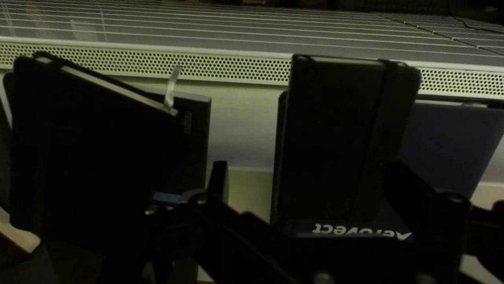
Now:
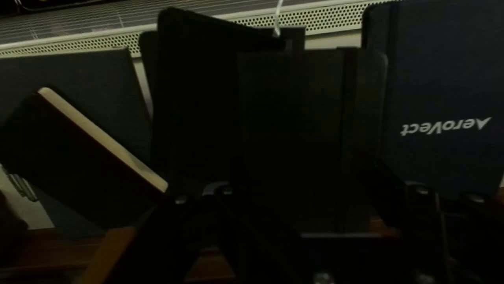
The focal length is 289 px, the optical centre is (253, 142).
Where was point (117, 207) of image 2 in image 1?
out of view
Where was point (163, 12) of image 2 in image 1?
[21, 59]
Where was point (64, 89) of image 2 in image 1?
out of view
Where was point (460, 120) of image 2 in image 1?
[378, 231]
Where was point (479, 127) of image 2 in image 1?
[399, 240]
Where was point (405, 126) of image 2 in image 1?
[317, 226]
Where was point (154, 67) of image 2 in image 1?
[16, 116]
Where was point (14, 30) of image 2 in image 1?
out of view
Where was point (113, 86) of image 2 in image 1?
out of view
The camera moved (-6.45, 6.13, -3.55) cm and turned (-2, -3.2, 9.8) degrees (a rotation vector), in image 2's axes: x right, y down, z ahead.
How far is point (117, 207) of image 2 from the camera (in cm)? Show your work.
Match in image 1: out of view, so can't triangulate
Estimated depth: about 29.6 cm
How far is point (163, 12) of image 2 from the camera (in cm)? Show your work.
Match in image 1: (21, 59)
Lens distortion: small
Corrected for the turn = (21, 59) rotated by (2, 3.2, -9.8) degrees = (34, 90)
Parallax in x = 34 - 163 = -129 px
Pixels from centre = 34 - 253 = -219 px
Depth = (focal length * move right - pixels from centre * move ahead) / parallax = (289 * (-6.45) - (-219) * (-3.55)) / (-129) = (-1864.05 - 777.45) / (-129) = -2641.5 / (-129) = 20.5 cm
